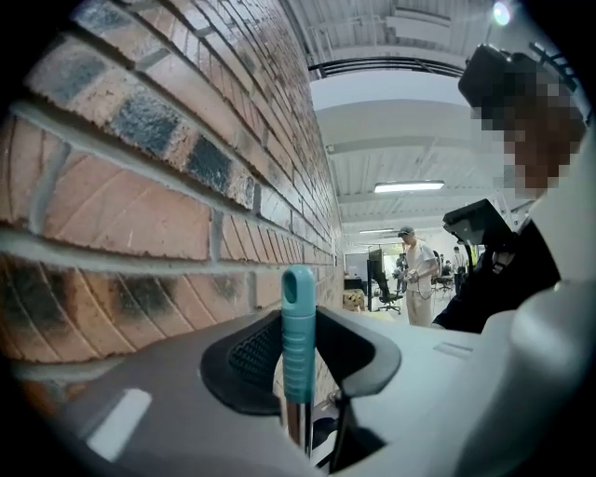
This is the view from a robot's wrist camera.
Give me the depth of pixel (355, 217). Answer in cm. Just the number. 430.7
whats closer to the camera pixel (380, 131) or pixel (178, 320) pixel (178, 320)
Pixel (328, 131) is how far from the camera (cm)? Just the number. 107.6
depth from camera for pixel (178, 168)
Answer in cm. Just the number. 7.9
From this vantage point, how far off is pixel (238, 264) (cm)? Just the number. 13.8
